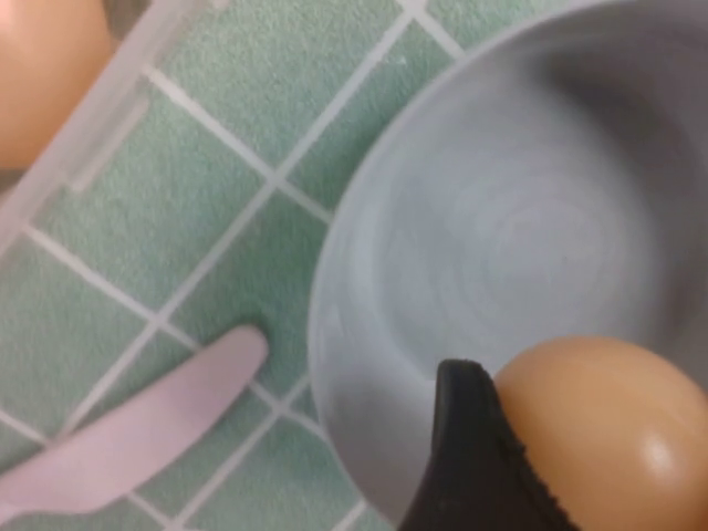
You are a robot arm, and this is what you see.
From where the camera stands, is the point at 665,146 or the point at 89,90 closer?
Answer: The point at 89,90
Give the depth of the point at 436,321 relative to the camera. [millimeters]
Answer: 176 mm
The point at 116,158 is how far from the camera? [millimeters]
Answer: 162 mm
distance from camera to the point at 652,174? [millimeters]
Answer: 163 mm
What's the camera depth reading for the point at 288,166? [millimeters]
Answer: 164 mm
